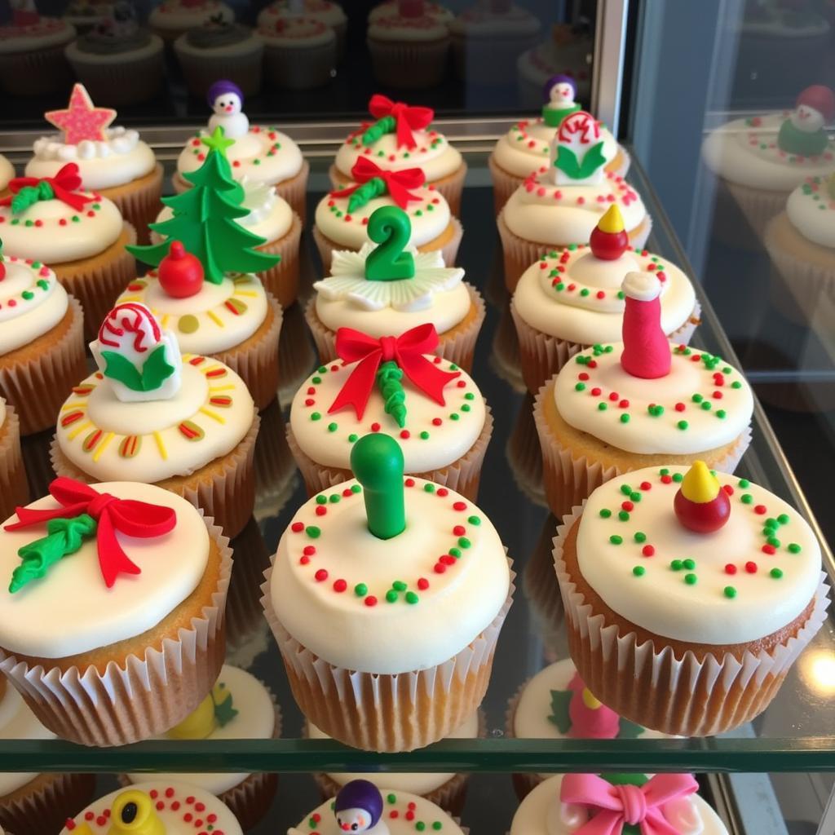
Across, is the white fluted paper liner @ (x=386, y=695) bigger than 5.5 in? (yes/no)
no
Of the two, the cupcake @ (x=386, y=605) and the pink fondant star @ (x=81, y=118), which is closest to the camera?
the cupcake
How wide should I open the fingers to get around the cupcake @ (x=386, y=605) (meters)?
0.070 m
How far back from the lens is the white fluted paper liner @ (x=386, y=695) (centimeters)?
42.7 cm
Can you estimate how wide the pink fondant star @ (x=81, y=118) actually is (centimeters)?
3.0 cm
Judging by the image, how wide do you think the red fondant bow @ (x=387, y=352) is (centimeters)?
4.0 cm
